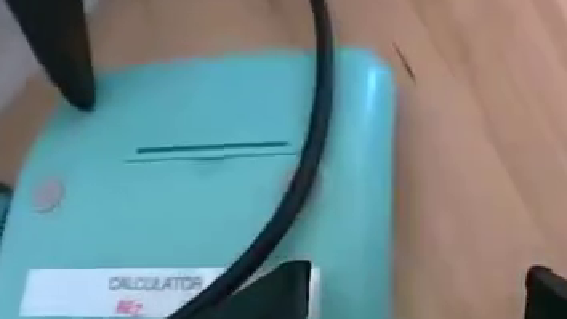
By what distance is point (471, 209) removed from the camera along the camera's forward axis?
0.140 m

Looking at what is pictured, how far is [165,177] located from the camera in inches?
5.90

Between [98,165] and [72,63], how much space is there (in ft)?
0.108

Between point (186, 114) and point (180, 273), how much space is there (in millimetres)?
49

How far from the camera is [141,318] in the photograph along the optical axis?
0.133m

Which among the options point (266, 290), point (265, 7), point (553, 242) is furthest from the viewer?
point (265, 7)

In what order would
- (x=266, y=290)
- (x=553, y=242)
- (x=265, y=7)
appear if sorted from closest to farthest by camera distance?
(x=266, y=290) → (x=553, y=242) → (x=265, y=7)

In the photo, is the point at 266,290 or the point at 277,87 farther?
the point at 277,87

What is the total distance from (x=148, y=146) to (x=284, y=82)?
4.4 centimetres

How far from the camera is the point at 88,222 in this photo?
152 millimetres

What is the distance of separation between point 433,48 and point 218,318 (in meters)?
0.122

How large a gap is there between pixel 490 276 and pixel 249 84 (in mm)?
89

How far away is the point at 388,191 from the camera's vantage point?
0.140m

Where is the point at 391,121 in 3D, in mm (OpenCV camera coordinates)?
(32, -11, 149)

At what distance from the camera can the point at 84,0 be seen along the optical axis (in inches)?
7.60

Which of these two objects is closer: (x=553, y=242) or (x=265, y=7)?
(x=553, y=242)

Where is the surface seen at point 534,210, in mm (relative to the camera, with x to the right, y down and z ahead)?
(69, 14, 134)

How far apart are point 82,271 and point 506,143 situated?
12.4 centimetres

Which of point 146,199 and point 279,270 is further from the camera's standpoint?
point 146,199

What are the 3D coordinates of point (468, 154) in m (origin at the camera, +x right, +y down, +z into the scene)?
(0.054, -0.002, 0.147)

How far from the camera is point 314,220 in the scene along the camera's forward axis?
0.434 ft

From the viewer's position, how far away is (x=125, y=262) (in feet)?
0.464

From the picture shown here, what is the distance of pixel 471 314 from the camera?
127 millimetres
